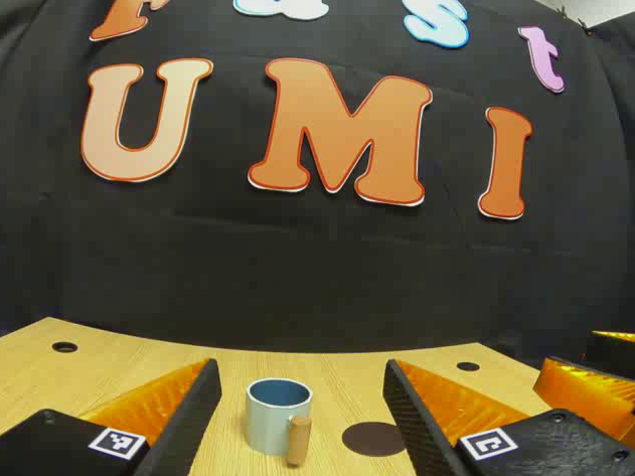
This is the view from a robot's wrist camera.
[request] How far does the coaster near (372,438) sit from the cup near (279,415) in cm?
[reply] Roughly 17.4 cm.
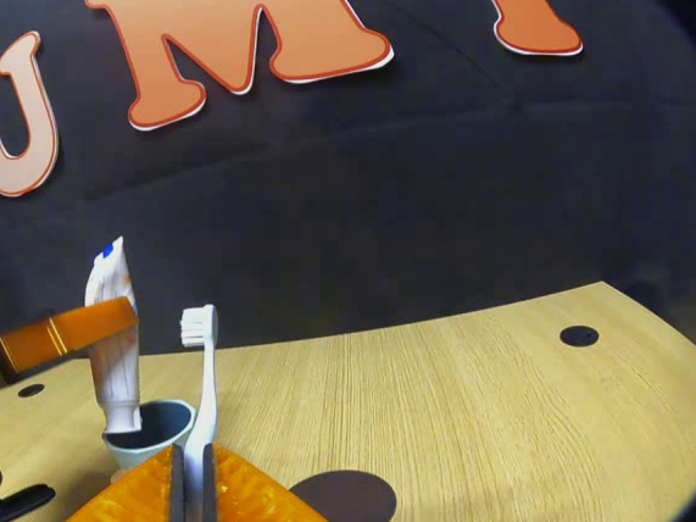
[request] How far does the spot at (26,216) sit from the wooden desktop near (500,439) in cm?
[reply] Roughly 81.9 cm.
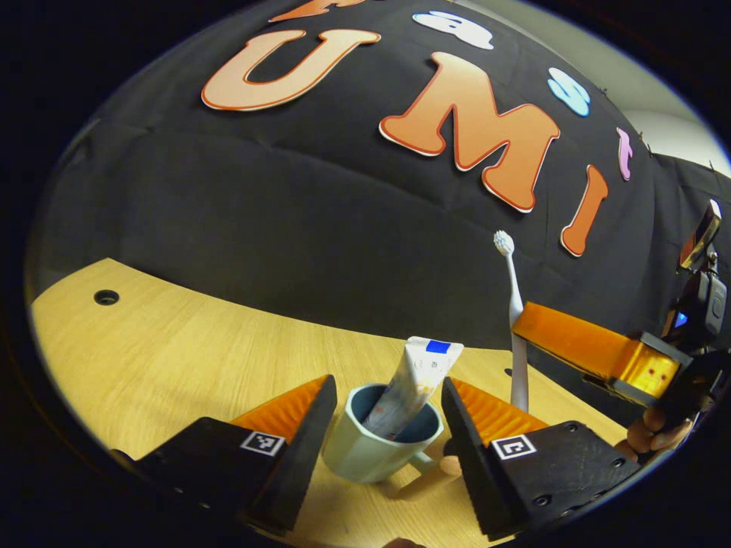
[request] How far does the spot at (257,288) sit from the glazed cup near (372,449) in cm?
[reply] Roughly 38.0 cm.
